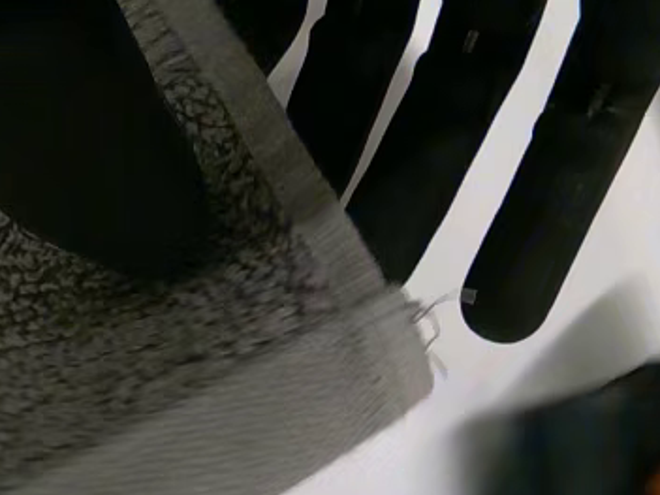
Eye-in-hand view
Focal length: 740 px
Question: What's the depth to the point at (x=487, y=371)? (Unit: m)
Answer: 0.306 m from the camera.

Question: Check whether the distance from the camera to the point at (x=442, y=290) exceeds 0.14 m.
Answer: yes

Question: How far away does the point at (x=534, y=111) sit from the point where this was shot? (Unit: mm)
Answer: About 414 mm.

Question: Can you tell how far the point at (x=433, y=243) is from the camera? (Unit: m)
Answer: 0.306 m, roughly.

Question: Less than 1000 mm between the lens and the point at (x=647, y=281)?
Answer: yes

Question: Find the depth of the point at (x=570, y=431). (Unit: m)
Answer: The point at (x=570, y=431) sits about 0.226 m away.

